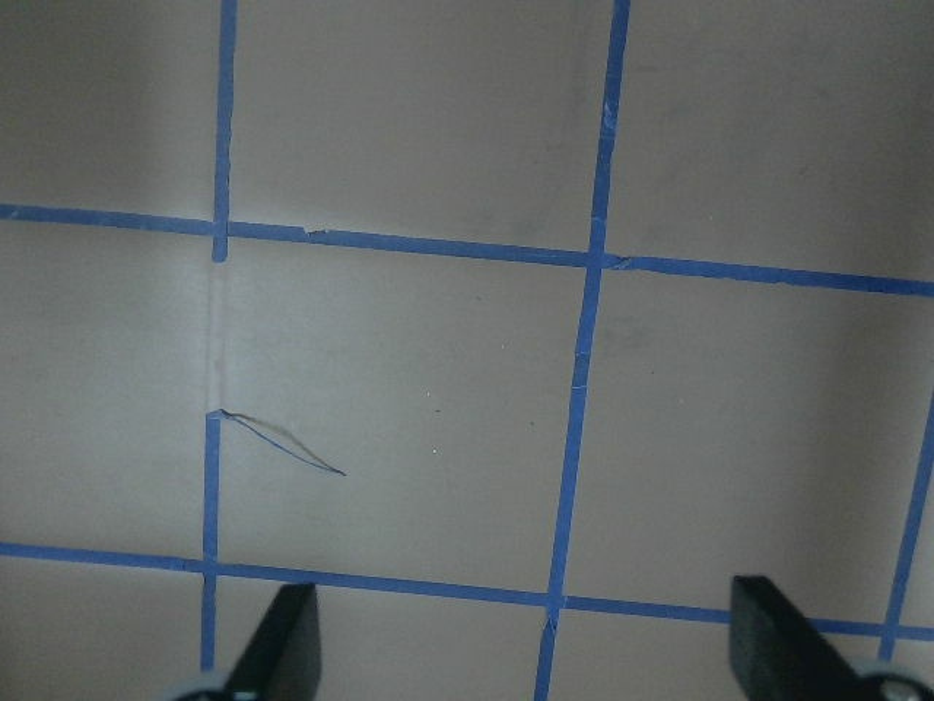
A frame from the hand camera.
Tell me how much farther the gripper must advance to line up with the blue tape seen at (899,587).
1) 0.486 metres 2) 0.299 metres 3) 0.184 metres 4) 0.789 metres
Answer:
2) 0.299 metres
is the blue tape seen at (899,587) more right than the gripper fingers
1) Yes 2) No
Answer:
1) Yes
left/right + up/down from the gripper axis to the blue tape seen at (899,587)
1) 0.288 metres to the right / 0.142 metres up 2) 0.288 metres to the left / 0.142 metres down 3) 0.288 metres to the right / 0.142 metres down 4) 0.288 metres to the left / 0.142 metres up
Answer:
3) 0.288 metres to the right / 0.142 metres down
